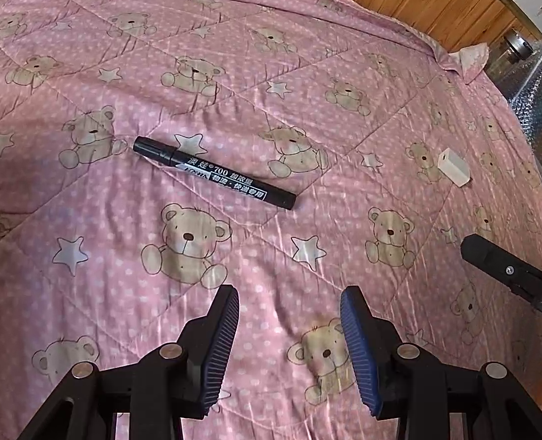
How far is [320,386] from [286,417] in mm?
33

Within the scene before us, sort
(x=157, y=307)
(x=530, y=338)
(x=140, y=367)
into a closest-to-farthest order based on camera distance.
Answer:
1. (x=140, y=367)
2. (x=157, y=307)
3. (x=530, y=338)

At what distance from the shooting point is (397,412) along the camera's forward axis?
64mm

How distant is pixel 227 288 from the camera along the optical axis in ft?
0.386

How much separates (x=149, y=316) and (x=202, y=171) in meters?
0.110

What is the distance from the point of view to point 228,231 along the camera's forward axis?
218 mm

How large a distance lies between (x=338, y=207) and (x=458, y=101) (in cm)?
37.9

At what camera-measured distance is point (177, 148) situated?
0.722 feet

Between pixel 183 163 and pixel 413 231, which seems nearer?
pixel 183 163

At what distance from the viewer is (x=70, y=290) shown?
165 mm

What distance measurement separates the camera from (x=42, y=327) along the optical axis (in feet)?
0.487

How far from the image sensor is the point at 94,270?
176mm

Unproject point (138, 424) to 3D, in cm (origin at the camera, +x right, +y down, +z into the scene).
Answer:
(-3.0, 4.5, 5.1)

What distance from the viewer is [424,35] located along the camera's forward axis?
17.46 inches

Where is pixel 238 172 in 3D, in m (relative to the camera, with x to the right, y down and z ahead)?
(-0.026, -0.038, 0.238)

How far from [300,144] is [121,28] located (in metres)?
0.253

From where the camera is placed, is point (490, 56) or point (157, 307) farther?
point (490, 56)
